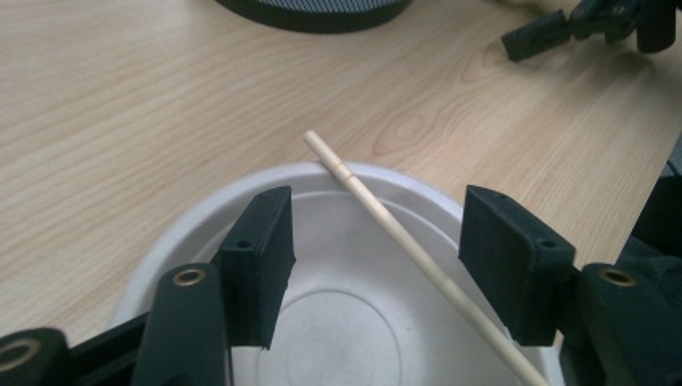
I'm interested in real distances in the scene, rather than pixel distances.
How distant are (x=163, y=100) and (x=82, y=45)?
66mm

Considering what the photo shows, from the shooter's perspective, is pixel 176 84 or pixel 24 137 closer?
pixel 24 137

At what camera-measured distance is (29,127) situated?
0.563ft

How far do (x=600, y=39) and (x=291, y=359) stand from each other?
1.184 feet

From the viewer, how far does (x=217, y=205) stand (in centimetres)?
11.8

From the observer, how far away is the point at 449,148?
0.208m

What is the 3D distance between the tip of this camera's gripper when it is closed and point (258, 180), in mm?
39

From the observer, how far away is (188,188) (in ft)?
0.551

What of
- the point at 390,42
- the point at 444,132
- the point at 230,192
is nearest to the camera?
the point at 230,192

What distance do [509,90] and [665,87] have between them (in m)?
0.147

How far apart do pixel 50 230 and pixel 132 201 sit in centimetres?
3.3

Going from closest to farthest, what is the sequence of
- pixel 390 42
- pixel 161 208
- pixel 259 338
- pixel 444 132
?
1. pixel 259 338
2. pixel 161 208
3. pixel 444 132
4. pixel 390 42

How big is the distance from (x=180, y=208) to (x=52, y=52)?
0.431 feet

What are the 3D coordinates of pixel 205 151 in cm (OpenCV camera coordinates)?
(-7.0, -2.1, 18.0)

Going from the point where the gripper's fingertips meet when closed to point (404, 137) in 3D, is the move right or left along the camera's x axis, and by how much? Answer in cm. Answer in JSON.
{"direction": "right", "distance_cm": 2.8}

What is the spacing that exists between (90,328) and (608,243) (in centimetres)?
25.1

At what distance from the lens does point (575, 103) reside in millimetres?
250

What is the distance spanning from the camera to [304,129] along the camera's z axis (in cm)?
19.8

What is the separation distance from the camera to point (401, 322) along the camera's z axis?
0.482 feet

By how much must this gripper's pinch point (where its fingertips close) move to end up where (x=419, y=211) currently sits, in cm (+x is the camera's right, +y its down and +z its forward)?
(2.0, -0.1, 2.0)

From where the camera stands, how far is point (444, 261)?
13.5 centimetres

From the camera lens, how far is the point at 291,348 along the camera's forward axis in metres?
0.139

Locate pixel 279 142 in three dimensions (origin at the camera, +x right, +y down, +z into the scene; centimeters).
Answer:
(-3.4, -2.8, 19.1)

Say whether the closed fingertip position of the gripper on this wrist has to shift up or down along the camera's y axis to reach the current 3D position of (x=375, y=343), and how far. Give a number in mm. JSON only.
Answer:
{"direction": "down", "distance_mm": 55}

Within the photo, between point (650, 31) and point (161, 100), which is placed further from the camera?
point (650, 31)

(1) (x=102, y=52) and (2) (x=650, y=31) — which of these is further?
(2) (x=650, y=31)

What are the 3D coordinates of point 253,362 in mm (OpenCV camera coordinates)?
(-34, 65, 133)
